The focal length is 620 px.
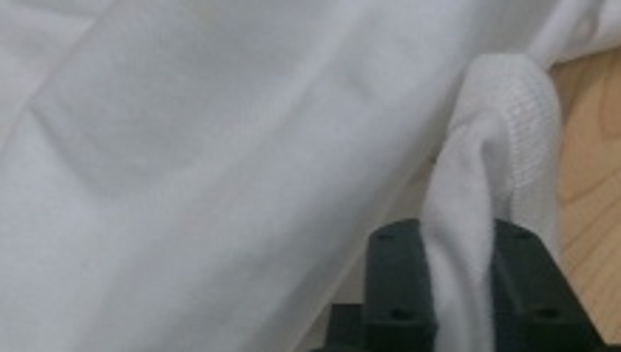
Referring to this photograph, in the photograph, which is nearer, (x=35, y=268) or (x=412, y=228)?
(x=412, y=228)

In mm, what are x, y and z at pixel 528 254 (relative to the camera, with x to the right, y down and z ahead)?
(32, 11, 88)

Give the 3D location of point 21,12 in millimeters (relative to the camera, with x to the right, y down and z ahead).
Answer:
(-84, -47, 198)

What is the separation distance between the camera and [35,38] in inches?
7.62

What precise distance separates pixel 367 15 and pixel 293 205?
0.055 m

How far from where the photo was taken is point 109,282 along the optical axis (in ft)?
0.395

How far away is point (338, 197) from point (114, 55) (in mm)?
62

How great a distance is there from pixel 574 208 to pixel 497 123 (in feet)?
0.202

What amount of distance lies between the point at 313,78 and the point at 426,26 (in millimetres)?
27

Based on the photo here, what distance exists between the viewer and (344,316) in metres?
0.087

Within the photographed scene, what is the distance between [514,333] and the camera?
0.241 ft

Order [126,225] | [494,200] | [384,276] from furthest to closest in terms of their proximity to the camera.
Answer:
[126,225], [494,200], [384,276]

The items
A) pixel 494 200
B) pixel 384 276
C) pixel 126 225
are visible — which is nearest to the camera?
pixel 384 276

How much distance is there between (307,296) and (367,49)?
0.057 metres

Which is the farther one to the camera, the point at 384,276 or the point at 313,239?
the point at 313,239

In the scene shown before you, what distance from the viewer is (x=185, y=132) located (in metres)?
0.141

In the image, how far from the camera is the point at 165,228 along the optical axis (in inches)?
4.85

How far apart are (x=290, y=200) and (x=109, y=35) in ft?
0.205

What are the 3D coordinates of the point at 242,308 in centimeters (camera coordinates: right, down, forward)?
(-1.2, 2.3, 10.8)

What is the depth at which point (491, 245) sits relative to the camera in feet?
0.304

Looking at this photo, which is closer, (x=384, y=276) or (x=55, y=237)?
(x=384, y=276)

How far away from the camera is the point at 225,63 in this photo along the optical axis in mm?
146

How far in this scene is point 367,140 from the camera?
0.123m
